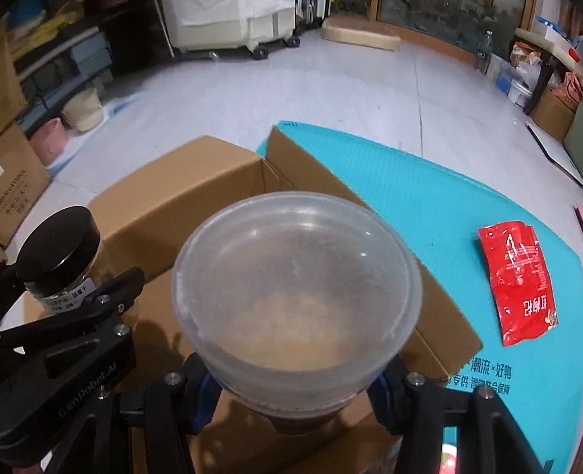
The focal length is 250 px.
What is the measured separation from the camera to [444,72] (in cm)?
76.0

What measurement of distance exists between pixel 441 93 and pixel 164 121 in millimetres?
754

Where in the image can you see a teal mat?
(460, 206)

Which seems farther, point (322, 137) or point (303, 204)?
point (322, 137)

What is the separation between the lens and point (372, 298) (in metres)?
0.068

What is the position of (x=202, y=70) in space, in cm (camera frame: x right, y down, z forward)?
(-28.9, -55.5, 66.8)

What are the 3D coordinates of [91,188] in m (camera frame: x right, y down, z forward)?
(-0.369, -0.100, 0.359)

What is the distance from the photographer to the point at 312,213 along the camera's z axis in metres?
0.088

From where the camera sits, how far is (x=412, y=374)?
2.90 inches

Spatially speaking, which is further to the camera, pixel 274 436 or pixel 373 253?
pixel 274 436

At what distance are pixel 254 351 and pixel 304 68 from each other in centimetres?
76.1

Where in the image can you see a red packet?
(519, 281)

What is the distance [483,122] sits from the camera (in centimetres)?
50.4

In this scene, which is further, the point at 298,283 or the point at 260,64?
the point at 260,64

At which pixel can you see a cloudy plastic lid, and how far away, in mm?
(295, 281), 75 mm

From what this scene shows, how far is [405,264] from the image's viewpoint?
73 millimetres

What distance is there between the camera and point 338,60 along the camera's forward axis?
685mm

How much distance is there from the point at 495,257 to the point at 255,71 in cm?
71.2

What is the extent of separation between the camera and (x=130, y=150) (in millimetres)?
413

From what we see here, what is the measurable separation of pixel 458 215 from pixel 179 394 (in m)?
0.357
